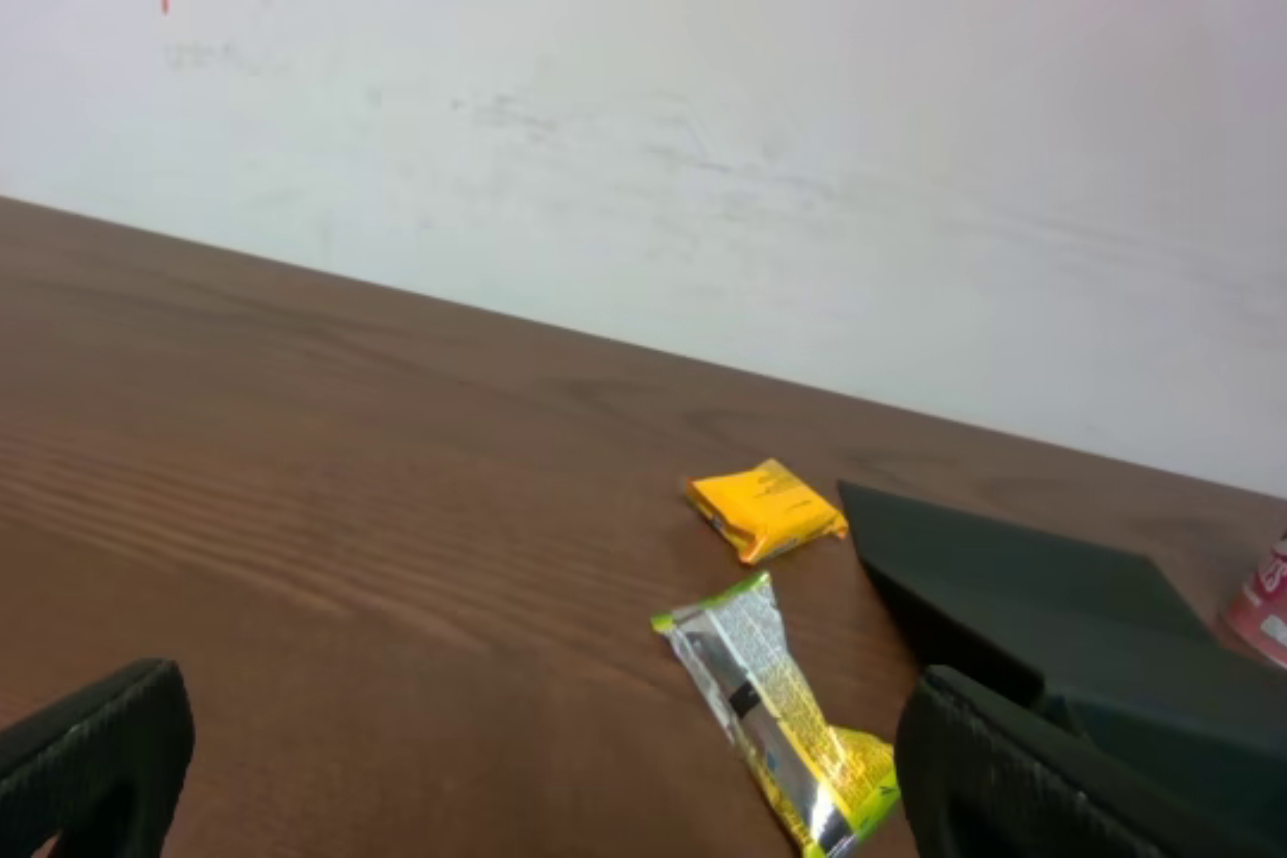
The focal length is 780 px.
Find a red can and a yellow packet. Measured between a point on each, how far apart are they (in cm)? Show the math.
Red can: pixel (1261, 608), depth ~ 42.2 cm
Yellow packet: pixel (759, 504), depth ~ 41.0 cm
Difference in the image plane ~ 28.8 cm
Depth difference = 42.2 - 41.0 = 1.2 cm
Total distance = sqrt(difference in the image plane**2 + depth difference**2) = sqrt(28.8**2 + 1.2**2) = 28.8 cm
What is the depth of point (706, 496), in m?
0.413
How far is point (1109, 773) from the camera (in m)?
0.067
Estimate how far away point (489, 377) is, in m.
0.528
